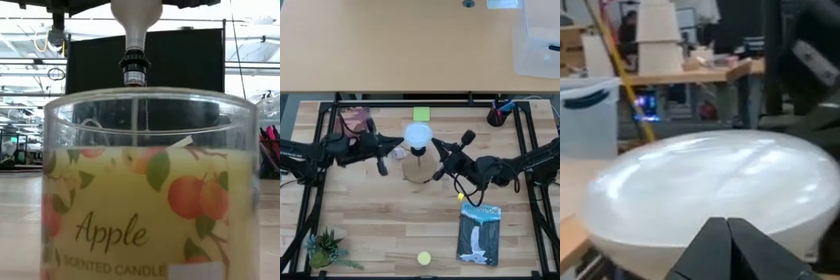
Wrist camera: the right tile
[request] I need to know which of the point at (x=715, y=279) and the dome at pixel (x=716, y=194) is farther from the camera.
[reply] The dome at pixel (x=716, y=194)
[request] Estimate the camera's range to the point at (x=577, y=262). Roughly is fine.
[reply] About 71 centimetres
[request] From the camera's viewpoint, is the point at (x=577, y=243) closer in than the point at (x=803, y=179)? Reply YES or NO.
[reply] NO
